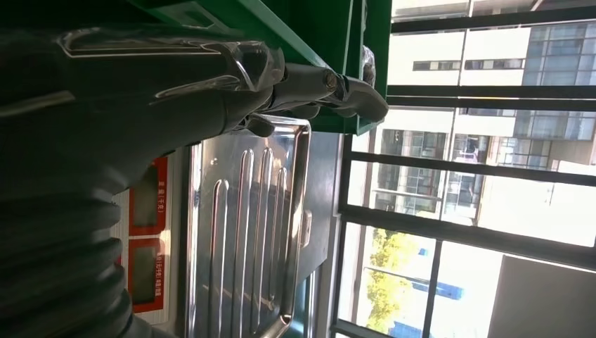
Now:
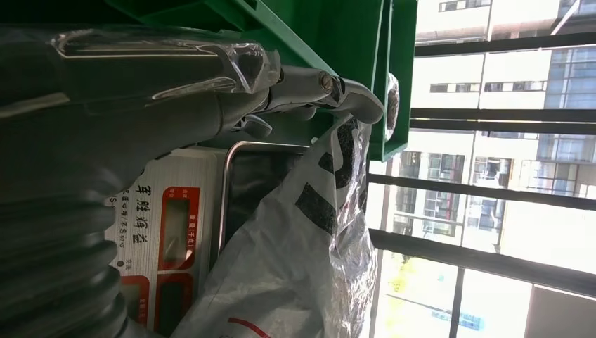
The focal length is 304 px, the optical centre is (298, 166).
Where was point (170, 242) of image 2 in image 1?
[140, 209]
